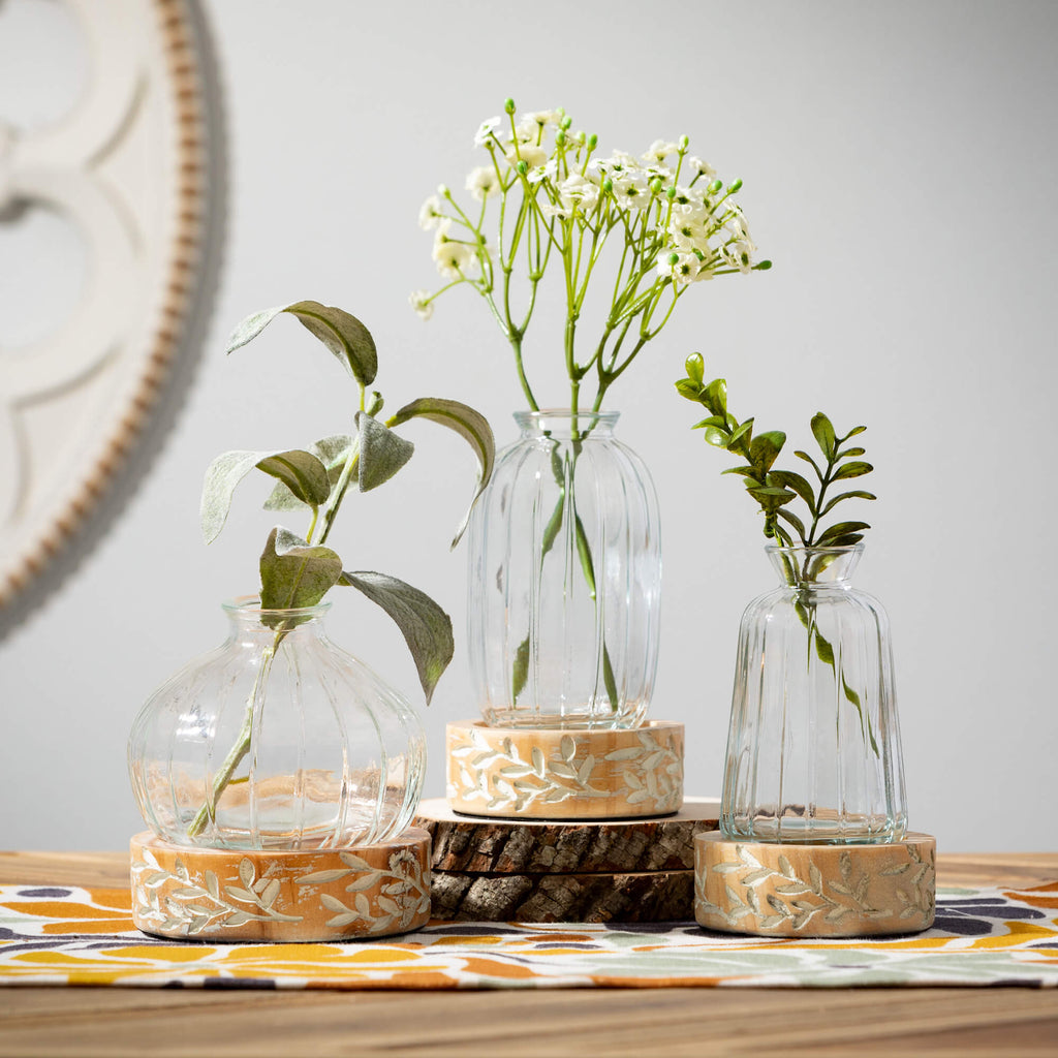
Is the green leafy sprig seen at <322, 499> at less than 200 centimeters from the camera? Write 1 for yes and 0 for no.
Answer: 1
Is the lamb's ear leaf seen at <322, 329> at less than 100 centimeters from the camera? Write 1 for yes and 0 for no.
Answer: 1
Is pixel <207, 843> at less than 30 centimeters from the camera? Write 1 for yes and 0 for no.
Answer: 0
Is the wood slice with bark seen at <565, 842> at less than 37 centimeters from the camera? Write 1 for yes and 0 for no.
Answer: 0
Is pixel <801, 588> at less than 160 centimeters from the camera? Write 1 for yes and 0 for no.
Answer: 1
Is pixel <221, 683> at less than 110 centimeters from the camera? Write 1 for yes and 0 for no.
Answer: 1
